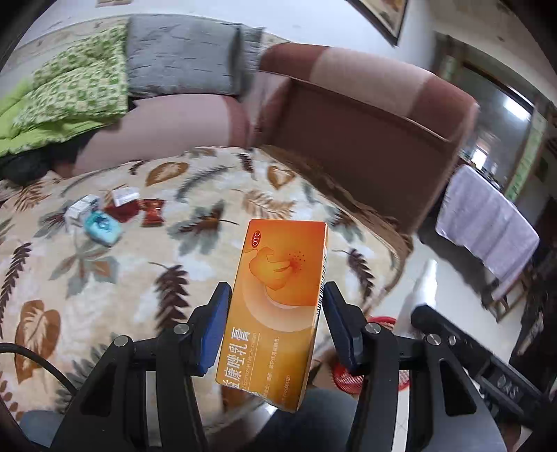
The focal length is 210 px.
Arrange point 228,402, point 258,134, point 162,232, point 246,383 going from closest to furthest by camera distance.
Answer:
point 246,383
point 228,402
point 162,232
point 258,134

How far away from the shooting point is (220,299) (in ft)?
0.316

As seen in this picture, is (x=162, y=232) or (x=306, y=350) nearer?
(x=306, y=350)

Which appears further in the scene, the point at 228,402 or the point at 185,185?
the point at 185,185

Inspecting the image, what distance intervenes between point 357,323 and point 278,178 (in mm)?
612

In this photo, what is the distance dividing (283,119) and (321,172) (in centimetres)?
37.3

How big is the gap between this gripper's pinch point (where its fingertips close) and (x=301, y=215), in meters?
0.414

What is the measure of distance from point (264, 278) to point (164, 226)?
14.17 inches

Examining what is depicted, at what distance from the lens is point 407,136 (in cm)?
51.7

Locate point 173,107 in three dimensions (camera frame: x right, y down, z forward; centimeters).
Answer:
(-37.3, -44.6, 61.2)

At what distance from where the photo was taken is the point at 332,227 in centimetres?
51.7

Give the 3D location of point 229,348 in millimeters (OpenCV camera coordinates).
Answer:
(-24, 58, 93)

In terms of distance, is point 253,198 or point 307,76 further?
point 307,76

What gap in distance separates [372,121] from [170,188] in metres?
0.646

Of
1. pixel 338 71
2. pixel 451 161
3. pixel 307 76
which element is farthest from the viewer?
pixel 307 76

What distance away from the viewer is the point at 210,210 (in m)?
0.458

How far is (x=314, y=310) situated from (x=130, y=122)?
2.490 ft

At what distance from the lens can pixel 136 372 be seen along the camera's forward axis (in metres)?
0.054

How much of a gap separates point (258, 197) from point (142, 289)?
361 mm

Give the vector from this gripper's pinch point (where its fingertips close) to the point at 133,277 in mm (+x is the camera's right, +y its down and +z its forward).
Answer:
(-230, 39, 149)

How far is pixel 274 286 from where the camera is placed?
103 mm

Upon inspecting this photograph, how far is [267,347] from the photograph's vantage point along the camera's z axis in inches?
3.57

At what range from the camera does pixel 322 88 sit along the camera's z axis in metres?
0.655

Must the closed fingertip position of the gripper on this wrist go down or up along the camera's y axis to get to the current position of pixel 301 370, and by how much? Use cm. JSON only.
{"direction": "down", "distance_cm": 3.0}

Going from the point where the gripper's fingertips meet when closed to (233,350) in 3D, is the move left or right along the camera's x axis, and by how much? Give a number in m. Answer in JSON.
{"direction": "left", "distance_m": 0.022}

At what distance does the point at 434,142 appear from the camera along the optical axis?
0.444 m

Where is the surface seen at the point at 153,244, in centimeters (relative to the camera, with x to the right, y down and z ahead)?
(-22.7, 2.5, 34.4)
